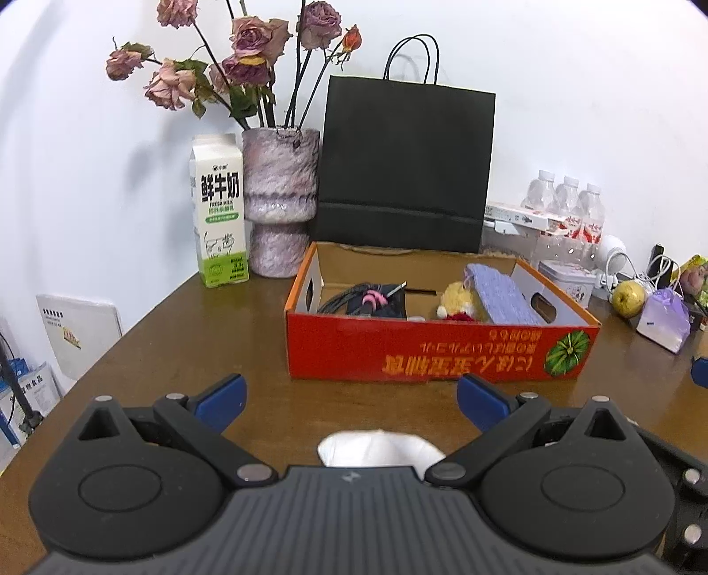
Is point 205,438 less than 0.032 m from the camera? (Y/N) N.
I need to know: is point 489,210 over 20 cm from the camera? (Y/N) Y.
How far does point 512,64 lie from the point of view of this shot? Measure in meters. 0.452 m.
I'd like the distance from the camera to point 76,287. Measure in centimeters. 69.4 cm.
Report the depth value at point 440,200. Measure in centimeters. 46.6 cm.
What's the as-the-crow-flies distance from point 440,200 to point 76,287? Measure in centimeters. 94.7 cm.
